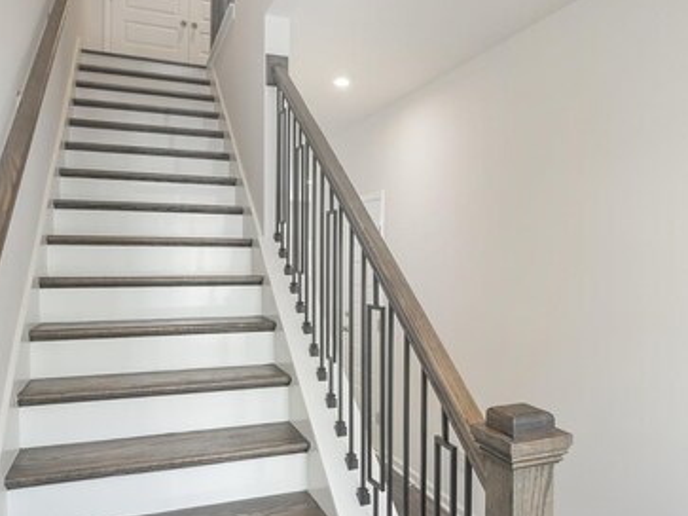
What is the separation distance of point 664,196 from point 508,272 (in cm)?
97

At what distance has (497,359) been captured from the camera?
2961mm

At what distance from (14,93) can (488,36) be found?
2.07 m

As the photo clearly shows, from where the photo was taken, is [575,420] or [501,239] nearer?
[575,420]

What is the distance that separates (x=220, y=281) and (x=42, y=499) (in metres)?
1.08

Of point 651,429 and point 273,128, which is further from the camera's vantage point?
point 273,128

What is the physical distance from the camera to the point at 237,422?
84.4 inches

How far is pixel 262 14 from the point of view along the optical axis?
2803 mm

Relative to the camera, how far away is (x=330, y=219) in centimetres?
209

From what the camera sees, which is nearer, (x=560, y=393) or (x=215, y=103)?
(x=560, y=393)

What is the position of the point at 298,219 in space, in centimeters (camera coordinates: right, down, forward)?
(-19, -17, 252)

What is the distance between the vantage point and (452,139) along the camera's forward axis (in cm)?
341

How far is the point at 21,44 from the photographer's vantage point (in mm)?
2110

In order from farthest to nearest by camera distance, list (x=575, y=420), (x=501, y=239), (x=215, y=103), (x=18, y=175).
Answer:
(x=215, y=103) > (x=501, y=239) > (x=575, y=420) > (x=18, y=175)

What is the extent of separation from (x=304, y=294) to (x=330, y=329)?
0.29m

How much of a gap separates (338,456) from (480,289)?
5.11 feet

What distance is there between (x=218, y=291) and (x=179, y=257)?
0.28m

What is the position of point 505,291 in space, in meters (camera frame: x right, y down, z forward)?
(0.83, 0.17, 2.92)

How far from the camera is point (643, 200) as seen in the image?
6.90ft

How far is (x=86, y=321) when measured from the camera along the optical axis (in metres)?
2.43

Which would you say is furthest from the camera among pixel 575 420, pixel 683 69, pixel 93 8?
pixel 93 8

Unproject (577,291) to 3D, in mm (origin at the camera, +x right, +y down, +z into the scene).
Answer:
(1006, 143, 2417)

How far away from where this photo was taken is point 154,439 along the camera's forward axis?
2024mm
